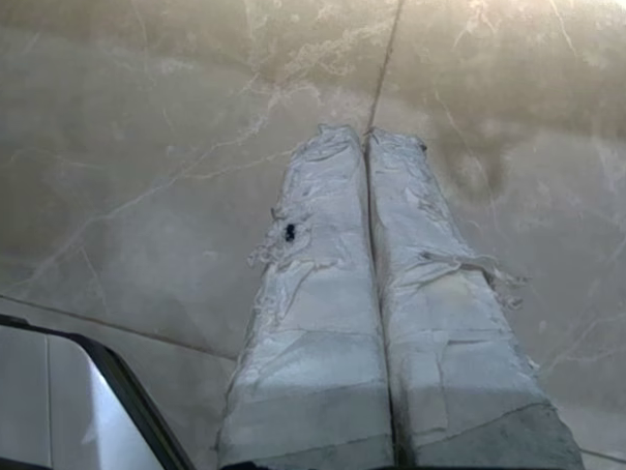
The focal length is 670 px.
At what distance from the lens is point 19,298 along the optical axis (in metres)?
0.70

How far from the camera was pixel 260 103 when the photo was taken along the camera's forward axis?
28.99 inches

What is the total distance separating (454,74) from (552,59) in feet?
0.37

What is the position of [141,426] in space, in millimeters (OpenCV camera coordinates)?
(-114, 126, 453)

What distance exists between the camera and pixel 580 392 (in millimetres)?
651

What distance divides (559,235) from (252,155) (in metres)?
0.33

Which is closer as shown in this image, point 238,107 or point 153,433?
point 153,433

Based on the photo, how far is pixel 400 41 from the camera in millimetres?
747

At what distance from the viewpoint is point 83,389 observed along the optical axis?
17.91 inches

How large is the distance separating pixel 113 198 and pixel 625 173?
54.5cm

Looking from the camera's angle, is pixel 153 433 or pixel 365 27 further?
pixel 365 27

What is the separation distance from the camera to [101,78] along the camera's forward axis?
75.7 cm

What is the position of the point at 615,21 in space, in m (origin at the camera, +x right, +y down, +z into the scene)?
(0.347, -0.246, 0.757)

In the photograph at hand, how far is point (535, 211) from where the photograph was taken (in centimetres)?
69.8

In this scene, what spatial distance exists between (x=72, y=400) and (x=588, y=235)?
512 millimetres

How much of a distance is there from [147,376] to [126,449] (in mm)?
238

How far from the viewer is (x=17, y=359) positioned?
18.24 inches

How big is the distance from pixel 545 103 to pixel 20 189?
58.6 cm

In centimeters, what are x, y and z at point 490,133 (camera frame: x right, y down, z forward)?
(19.2, -11.1, 72.1)

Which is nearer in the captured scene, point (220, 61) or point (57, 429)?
point (57, 429)

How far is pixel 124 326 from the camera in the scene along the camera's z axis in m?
0.69
